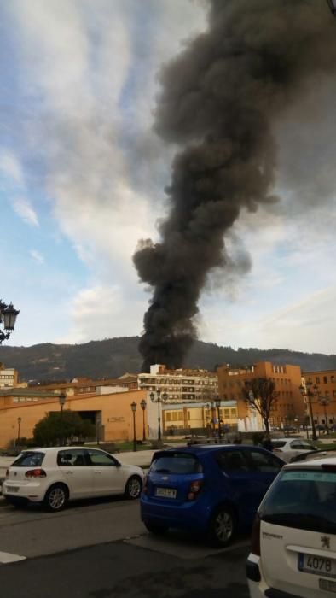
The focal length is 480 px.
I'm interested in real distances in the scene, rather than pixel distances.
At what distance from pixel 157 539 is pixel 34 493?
12.0ft

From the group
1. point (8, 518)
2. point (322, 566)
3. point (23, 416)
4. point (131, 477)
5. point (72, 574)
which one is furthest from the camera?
point (23, 416)

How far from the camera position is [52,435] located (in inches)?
1563

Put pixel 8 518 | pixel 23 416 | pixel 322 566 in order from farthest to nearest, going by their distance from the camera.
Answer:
pixel 23 416, pixel 8 518, pixel 322 566

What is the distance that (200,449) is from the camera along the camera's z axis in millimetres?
7199

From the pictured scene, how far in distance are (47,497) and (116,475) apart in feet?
5.84

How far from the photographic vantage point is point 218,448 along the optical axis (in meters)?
7.29

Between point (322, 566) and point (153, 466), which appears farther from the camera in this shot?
point (153, 466)

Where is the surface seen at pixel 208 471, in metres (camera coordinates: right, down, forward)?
(0.58, 2.46, 6.76)

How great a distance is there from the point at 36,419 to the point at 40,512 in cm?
4415

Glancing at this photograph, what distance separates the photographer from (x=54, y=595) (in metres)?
4.70

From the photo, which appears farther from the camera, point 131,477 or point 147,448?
point 147,448

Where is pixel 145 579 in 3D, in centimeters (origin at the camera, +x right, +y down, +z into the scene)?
(-25, 304, 516)

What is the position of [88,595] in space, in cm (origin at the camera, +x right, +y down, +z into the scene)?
(-79, 293, 471)

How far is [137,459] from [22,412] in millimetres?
30341

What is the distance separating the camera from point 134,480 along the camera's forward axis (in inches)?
449

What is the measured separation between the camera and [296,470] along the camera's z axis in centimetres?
384

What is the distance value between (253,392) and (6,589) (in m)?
59.0

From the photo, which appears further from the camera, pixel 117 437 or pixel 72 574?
pixel 117 437

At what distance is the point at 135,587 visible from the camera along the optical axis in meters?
4.90

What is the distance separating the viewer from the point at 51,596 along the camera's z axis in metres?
4.66

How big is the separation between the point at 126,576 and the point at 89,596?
711 mm

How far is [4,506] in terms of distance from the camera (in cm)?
1080
